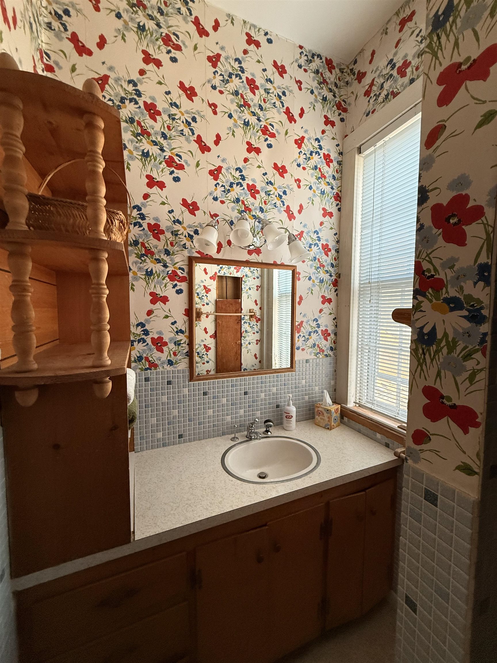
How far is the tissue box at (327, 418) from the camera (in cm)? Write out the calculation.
Edge pixels: (333, 404), (333, 429)
Actual size ~ 15.5 cm
Size in the image = 429 - 404 = 25 px
Focal length ~ 270 px
Distance from the camera = focal length * actual size / size in the image = 270 * 15.5 / 25 = 167.4 cm
